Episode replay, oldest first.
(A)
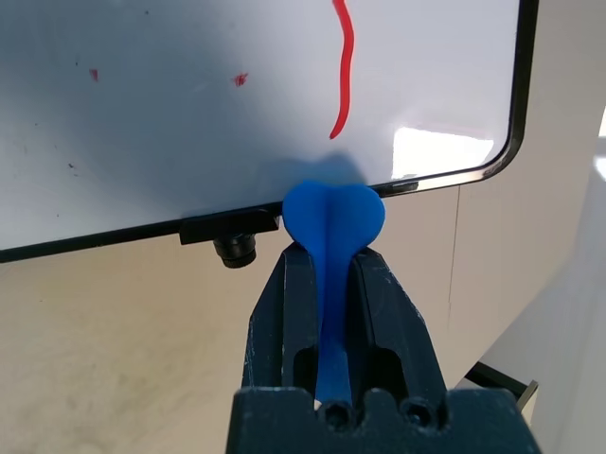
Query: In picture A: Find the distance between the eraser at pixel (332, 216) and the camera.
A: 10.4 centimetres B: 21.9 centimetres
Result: A
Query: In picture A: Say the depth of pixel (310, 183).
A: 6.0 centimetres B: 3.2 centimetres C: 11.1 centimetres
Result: C
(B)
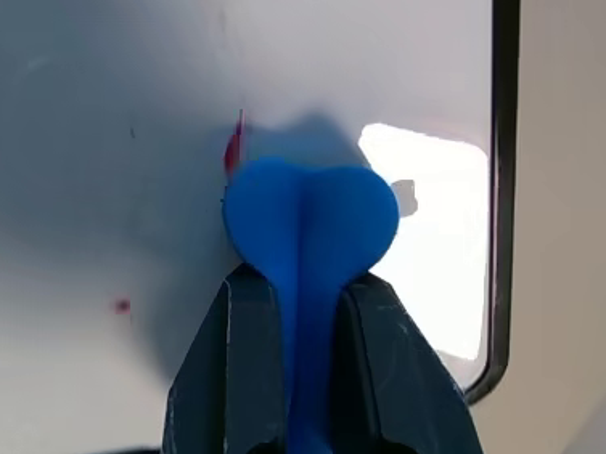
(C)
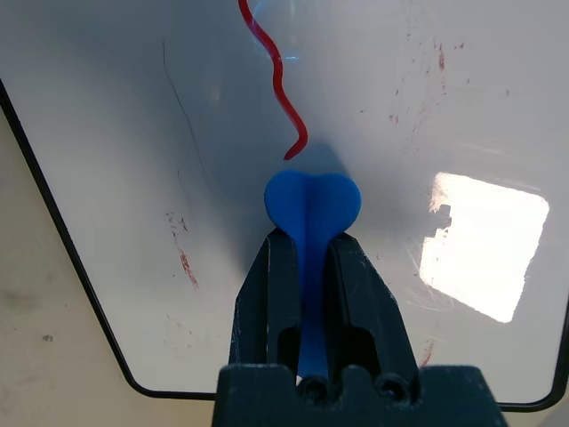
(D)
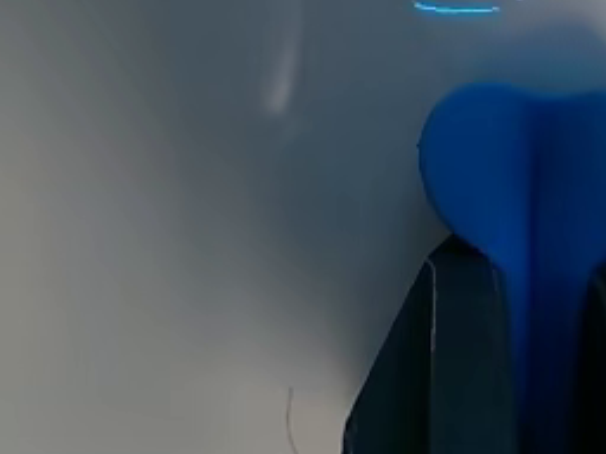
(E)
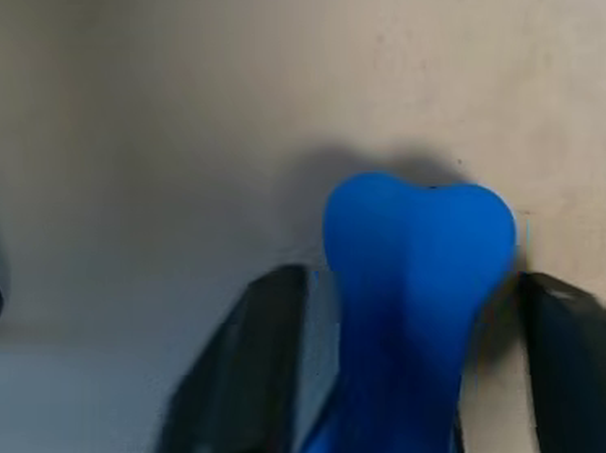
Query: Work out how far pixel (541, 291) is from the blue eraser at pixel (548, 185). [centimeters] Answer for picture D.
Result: 1.2 centimetres
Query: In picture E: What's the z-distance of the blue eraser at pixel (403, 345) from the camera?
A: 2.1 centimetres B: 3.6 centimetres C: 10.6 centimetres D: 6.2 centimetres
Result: C
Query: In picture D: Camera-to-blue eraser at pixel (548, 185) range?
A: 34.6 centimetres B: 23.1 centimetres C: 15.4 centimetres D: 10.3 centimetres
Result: D
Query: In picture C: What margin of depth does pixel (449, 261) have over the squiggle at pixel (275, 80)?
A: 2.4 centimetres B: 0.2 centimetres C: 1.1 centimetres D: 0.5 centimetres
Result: A
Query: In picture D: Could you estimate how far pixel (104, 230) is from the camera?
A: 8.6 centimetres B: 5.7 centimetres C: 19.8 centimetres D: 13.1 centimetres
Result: D
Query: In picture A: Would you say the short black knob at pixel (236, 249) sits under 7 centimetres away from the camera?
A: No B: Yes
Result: A
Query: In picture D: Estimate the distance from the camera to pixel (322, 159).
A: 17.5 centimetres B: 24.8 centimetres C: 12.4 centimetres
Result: C
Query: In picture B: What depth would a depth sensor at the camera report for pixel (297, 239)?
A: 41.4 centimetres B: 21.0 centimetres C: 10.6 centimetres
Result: C
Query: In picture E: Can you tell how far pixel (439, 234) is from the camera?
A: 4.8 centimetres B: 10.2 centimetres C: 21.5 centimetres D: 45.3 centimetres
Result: B
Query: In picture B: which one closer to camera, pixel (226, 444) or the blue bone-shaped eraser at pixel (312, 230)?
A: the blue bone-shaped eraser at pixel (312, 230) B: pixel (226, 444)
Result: B
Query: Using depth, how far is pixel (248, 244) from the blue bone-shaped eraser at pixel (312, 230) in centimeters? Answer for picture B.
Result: 1.1 centimetres
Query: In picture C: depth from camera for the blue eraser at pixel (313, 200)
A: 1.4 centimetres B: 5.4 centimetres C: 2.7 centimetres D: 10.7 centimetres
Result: D
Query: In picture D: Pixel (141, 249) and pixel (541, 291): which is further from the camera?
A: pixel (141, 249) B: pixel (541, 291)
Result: A
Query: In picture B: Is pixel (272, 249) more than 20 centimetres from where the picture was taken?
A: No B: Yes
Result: A
